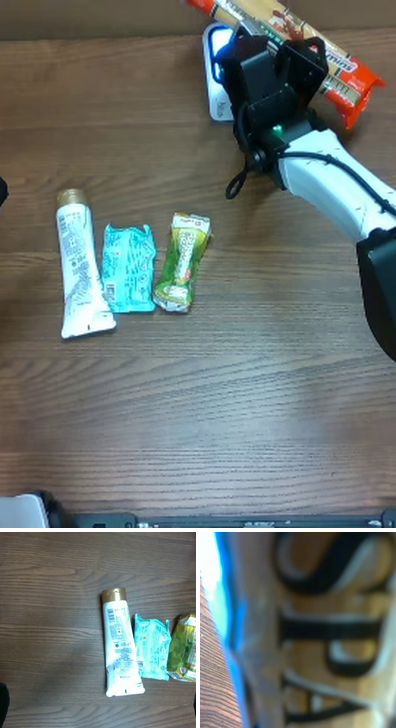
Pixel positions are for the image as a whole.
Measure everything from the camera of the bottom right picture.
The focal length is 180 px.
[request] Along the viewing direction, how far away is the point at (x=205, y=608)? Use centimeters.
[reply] 18.8 centimeters
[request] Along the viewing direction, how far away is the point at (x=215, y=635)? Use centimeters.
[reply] 19.6 centimeters
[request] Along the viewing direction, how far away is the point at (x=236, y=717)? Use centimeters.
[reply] 21.1 centimeters
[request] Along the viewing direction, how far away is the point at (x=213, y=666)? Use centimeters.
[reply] 19.1 centimeters
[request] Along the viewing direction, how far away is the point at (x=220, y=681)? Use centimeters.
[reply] 19.7 centimeters
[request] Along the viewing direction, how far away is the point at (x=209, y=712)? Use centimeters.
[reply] 18.4 centimeters
